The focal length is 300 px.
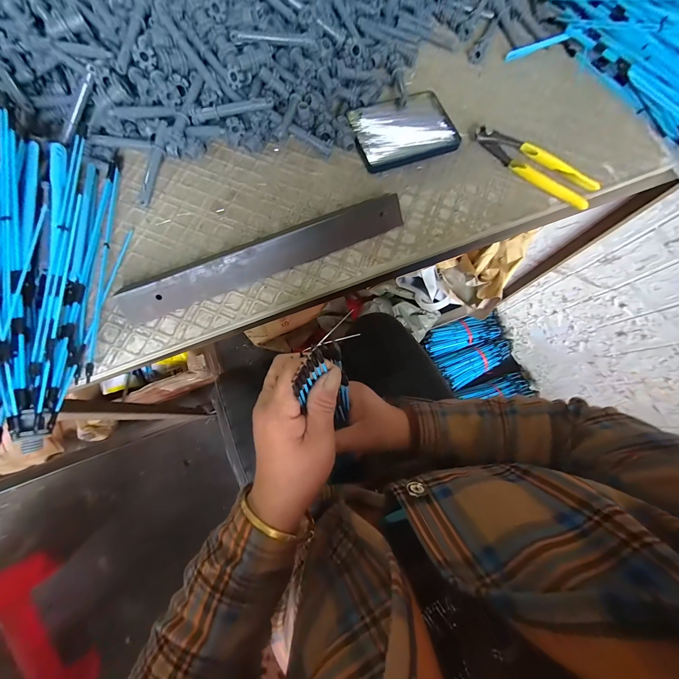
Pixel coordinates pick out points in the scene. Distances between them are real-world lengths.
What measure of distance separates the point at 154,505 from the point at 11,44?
1.117 m

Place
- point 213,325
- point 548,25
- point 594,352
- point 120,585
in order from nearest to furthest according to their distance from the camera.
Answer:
point 213,325 → point 548,25 → point 594,352 → point 120,585

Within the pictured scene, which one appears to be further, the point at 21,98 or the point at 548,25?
the point at 548,25

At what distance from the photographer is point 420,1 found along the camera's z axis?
16.75 inches

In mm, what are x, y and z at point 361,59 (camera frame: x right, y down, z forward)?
(30, -382, 402)

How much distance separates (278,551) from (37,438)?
0.757 feet

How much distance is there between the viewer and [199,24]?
1.070 feet

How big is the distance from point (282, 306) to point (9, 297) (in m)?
0.233

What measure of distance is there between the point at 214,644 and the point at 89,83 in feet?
1.771

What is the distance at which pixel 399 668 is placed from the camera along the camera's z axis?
5.18 inches

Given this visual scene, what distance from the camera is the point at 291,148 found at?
37.5 cm

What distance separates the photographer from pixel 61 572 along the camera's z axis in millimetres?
845

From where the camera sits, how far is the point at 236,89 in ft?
1.128

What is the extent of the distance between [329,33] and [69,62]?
303 millimetres

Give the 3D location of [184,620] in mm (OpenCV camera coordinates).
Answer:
(-112, 204, 214)

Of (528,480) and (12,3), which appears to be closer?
(528,480)

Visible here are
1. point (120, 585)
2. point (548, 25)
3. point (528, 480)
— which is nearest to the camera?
point (528, 480)

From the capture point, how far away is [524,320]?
100.3 cm

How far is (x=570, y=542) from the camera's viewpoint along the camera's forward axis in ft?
0.536

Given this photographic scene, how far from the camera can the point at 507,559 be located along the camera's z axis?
171 millimetres

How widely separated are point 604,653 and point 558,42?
68.3 centimetres

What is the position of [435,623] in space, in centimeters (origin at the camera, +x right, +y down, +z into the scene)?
(5.7, 16.8, 17.4)
